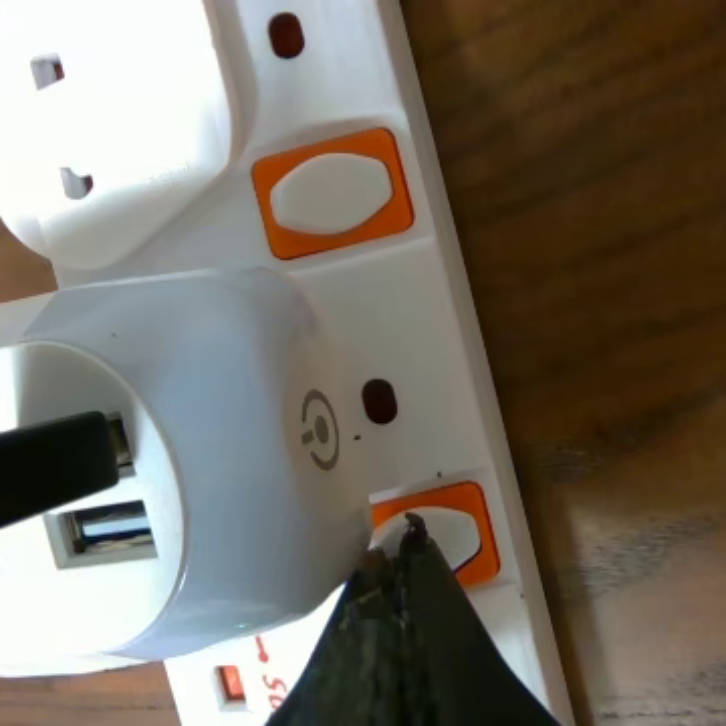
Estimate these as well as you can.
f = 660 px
Question: Suppose a robot drags the white adapter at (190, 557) a little to the right. Relative to the image, is that away from the centre or toward the centre?
[A] toward the centre
[B] away from the centre
Answer: A

Question: If I put my fingers on the right side of the orange switch at (329, 184), from the camera's view, are they between the orange switch at (329, 184) and the orange-rimmed switch at (460, 497)?
[A] yes
[B] no
Answer: A

Question: To swap the orange-rimmed switch at (460, 497) and the white adapter, which way should someone at the camera slide the white adapter, left or right?
[A] left
[B] right
Answer: B

Question: Would a line sliding down from the top of the photo reach the orange switch at (329, 184) before the white adapter?
[A] yes
[B] no
Answer: A

